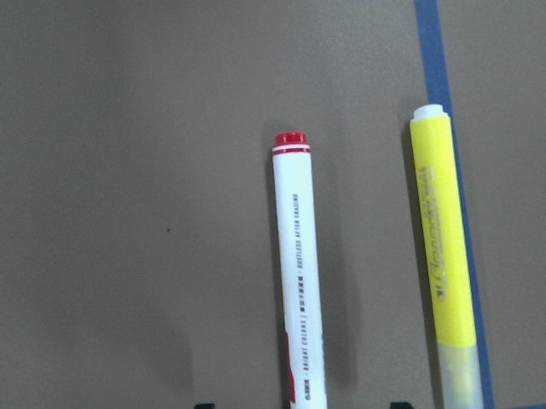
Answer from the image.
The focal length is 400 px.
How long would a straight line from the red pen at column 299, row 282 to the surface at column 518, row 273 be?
10.0 cm

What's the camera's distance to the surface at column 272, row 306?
17.2 cm

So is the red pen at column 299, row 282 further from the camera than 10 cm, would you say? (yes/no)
Yes

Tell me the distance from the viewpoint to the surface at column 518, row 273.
17.6 cm

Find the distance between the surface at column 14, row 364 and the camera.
16.9 cm

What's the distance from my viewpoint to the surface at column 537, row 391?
17.5 cm

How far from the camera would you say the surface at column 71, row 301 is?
17.0 cm

